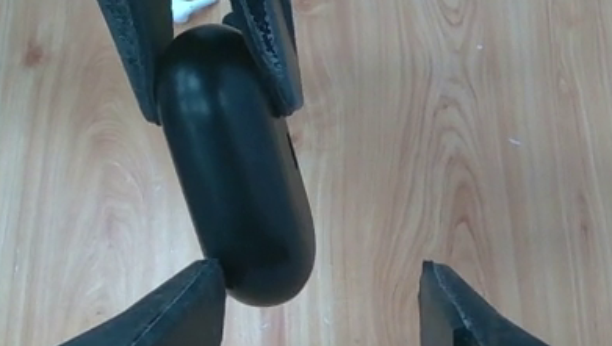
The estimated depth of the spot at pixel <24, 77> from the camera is 43 centimetres.
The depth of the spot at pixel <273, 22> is 14 centimetres.
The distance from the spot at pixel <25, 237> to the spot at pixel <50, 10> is 15 centimetres.
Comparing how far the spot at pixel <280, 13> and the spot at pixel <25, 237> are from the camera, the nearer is the spot at pixel <280, 13>.
